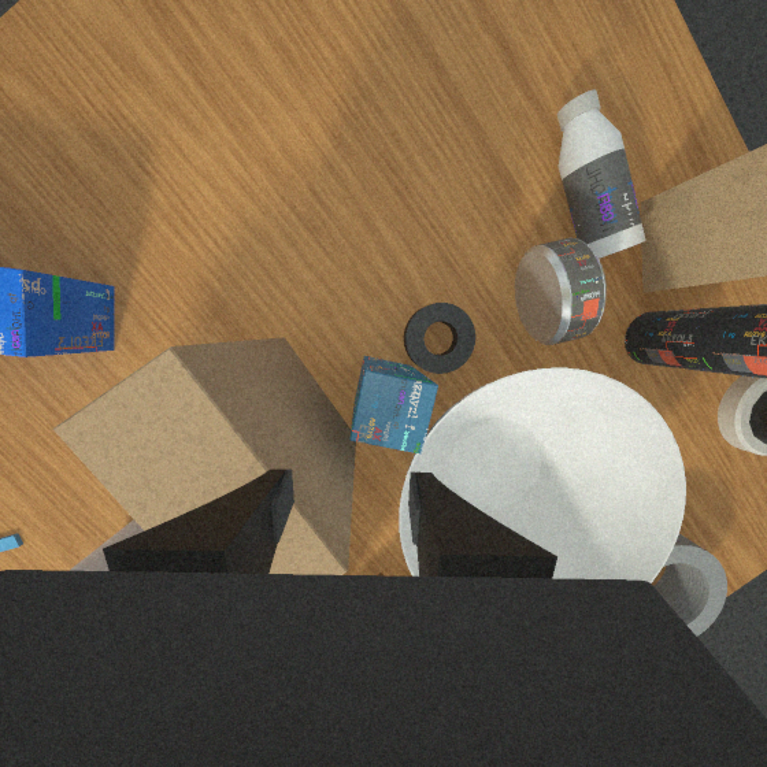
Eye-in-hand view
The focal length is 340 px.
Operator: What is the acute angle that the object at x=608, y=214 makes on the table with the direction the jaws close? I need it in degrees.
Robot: 67
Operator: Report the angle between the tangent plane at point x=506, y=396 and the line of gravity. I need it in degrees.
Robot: 36
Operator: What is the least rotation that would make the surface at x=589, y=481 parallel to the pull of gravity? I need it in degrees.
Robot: 37
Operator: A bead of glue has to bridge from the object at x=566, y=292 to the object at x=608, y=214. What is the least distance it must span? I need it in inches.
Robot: 1.0
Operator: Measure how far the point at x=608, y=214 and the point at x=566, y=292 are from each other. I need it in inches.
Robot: 3.8
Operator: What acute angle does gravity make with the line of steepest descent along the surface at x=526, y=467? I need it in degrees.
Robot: 90
